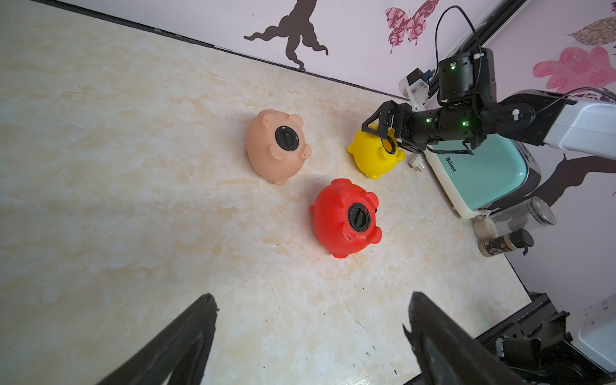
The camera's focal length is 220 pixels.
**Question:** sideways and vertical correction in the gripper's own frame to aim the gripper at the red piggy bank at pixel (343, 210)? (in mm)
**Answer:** 51 millimetres right, 93 millimetres down

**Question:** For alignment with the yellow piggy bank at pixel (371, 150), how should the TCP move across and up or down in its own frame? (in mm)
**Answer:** 133 millimetres right, 62 millimetres down

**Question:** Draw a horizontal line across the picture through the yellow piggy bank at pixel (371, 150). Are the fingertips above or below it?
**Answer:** below

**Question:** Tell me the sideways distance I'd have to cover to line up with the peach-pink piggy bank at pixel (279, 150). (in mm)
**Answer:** 48 millimetres left

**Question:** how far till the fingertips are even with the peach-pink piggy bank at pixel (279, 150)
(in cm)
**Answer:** 26.2 centimetres

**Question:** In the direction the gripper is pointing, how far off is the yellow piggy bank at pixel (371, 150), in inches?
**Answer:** 15.3 inches

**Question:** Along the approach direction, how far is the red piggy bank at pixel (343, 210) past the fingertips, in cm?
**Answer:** 21.2 centimetres

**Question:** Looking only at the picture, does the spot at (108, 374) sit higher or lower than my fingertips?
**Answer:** lower

